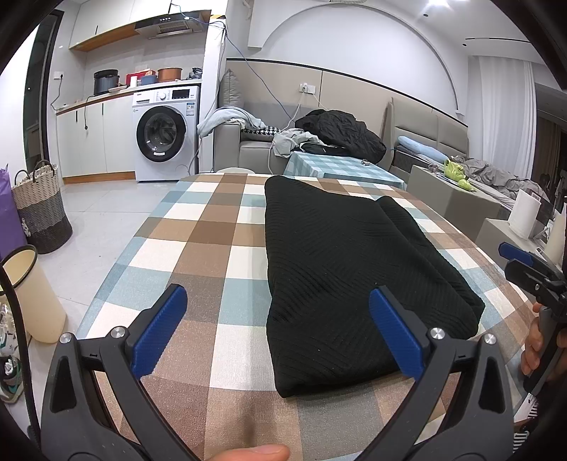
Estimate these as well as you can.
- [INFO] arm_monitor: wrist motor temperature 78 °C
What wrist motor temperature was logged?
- The logged wrist motor temperature was 78 °C.
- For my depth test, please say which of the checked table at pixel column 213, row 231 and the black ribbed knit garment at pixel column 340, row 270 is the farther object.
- The checked table
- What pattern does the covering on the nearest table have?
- A checked pattern.
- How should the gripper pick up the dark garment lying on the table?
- Pinch a fold or edge of the fabric gently and lift it slowly so it doesn't drag the tablecloth.
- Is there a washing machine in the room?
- Yes, there is.
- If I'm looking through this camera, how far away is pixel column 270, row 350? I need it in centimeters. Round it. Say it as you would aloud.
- Sixteen centimetres
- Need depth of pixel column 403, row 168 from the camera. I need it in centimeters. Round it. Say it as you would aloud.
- Two hundred sixty-nine centimetres
